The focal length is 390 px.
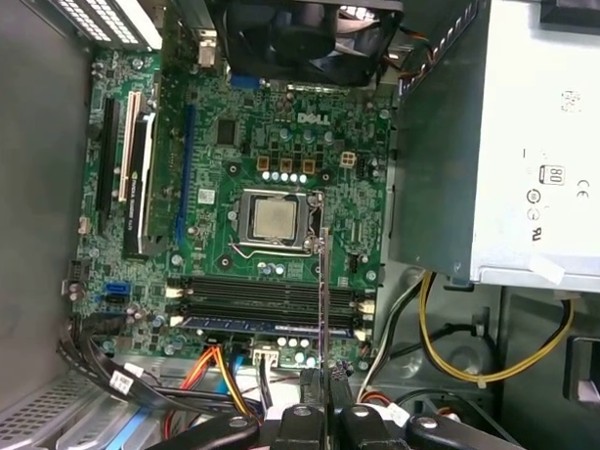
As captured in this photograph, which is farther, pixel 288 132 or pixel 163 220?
pixel 288 132

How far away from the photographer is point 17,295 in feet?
0.813

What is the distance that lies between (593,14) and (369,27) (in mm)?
99

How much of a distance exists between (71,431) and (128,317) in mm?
90

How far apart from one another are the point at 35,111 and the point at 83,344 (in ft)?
0.517

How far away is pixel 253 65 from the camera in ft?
0.815

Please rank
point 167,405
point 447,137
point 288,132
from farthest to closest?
point 288,132
point 167,405
point 447,137

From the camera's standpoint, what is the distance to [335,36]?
0.213 metres

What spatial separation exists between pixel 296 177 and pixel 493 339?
215 mm

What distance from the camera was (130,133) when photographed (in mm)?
295

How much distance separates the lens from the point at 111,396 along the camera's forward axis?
272 mm

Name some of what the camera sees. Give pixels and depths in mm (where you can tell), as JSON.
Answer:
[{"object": "bluish stick", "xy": [252, 324], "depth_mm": 293}, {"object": "ram", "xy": [325, 305]}]

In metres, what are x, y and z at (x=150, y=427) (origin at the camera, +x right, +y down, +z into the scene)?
(-0.093, 0.126, 0.238)

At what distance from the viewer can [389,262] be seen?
324 mm

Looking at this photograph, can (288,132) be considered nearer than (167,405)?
No

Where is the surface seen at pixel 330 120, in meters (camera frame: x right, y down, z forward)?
(0.025, -0.084, 0.316)

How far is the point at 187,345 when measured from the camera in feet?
1.009

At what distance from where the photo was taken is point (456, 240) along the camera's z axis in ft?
0.627
